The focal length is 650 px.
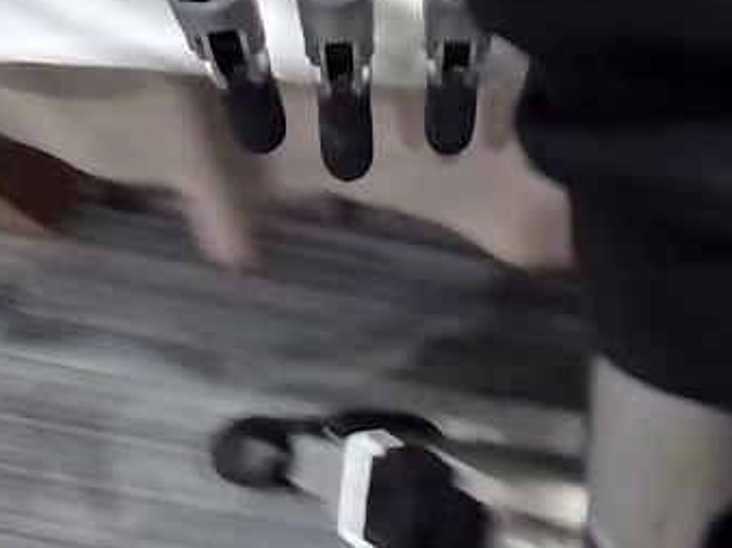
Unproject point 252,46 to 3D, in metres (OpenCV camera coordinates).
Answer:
(-0.023, -0.047, 0.136)

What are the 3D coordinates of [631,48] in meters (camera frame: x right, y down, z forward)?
(0.025, -0.021, 0.060)

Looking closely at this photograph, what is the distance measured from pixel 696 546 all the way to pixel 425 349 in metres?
0.510

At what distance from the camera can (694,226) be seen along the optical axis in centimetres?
7.6

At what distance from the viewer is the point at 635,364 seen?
111mm

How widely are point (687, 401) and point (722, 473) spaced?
0.019 m

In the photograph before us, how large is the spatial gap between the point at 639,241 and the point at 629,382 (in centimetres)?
4.1

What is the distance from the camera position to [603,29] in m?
0.060

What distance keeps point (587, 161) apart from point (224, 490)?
1.964 ft

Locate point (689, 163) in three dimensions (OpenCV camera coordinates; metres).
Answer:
(0.035, -0.012, 0.068)

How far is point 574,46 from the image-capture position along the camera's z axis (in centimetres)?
6.4

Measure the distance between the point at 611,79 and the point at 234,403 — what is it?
594 millimetres

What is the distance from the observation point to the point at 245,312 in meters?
0.638

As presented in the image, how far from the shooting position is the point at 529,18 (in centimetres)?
6.5

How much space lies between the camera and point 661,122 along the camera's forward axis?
0.066 metres

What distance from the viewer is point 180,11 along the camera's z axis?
0.113 meters

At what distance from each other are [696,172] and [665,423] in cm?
6.5

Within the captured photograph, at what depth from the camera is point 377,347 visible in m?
0.641
